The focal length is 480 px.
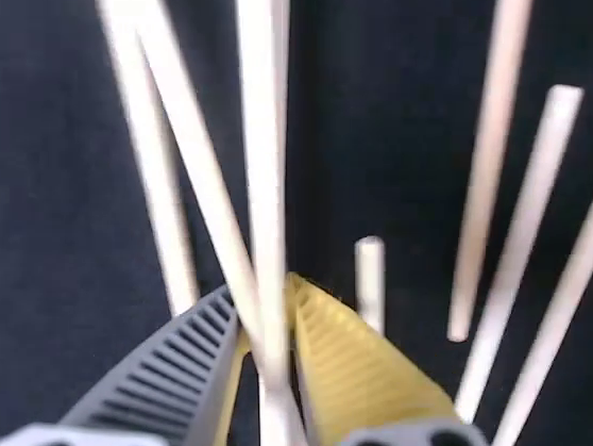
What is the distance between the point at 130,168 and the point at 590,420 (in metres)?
0.146

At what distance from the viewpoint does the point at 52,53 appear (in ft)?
0.338

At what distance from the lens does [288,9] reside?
100 mm

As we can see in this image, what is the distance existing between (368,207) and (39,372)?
10.2 cm

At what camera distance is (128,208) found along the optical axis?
0.383ft

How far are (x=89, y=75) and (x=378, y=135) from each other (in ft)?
0.215

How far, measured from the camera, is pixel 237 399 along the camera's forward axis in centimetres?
13.6

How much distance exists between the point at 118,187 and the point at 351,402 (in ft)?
0.234

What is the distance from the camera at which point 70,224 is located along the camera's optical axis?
118mm

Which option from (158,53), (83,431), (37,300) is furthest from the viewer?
(37,300)

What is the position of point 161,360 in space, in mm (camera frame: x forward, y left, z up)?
(95, 27, -27)

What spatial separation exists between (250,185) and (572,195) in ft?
0.250

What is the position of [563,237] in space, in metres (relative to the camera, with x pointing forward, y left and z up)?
(0.121, -0.066, -0.004)

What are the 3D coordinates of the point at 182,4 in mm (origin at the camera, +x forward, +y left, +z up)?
(99, 24, 45)

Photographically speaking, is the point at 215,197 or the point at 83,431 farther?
the point at 215,197

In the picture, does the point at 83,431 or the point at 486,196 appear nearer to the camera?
the point at 83,431

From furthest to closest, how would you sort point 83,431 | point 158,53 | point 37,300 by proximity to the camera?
1. point 37,300
2. point 158,53
3. point 83,431

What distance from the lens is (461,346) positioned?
0.437 feet

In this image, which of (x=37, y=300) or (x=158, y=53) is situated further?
(x=37, y=300)

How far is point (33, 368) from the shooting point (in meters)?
0.135

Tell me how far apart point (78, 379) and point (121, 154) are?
6.8 cm

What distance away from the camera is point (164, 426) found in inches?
3.22

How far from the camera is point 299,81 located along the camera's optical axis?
0.346 feet
